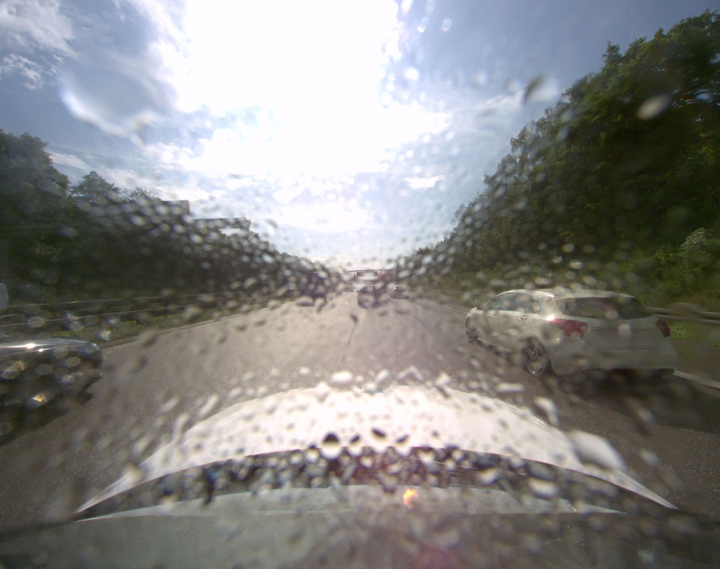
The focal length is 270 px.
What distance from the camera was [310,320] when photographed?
11.8 meters

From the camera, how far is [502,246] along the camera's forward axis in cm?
3210

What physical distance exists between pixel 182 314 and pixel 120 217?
15881 mm

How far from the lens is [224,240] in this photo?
6712 cm

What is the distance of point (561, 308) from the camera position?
400 centimetres

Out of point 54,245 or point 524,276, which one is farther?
point 54,245

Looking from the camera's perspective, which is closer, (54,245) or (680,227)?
(680,227)

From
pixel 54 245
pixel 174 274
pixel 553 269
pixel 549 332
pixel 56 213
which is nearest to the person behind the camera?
pixel 549 332

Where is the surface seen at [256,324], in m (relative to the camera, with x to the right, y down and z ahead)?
(-4.30, 1.61, 10.72)

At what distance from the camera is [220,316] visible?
13.6m

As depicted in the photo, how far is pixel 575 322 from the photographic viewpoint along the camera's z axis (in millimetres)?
3588

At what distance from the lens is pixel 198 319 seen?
468 inches

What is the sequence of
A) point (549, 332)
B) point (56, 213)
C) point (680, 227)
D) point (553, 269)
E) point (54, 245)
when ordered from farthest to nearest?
point (54, 245) > point (56, 213) > point (553, 269) > point (680, 227) > point (549, 332)

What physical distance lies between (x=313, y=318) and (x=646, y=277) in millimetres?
15172

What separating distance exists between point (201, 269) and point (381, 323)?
59.2 metres

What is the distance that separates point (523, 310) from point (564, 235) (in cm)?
2001

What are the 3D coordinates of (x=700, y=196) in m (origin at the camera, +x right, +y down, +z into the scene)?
(16.17, -4.12, 12.99)

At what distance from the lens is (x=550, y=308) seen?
13.5 feet

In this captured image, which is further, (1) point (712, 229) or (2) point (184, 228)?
(2) point (184, 228)

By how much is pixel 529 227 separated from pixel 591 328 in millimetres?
24971

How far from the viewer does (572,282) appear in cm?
1651

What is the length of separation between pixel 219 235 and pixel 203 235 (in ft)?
26.8

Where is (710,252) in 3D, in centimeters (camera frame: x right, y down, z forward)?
(1370, -120, 1069)
